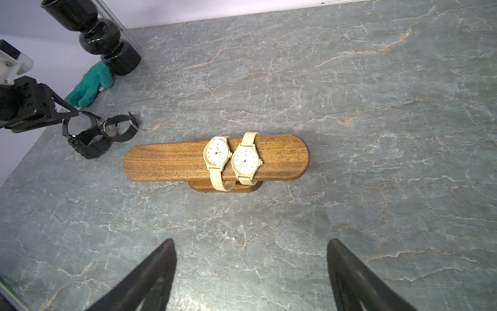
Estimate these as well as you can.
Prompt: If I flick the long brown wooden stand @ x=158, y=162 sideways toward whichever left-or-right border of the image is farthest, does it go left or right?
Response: Right

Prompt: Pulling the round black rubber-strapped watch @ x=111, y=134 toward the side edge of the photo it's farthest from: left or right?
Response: Right

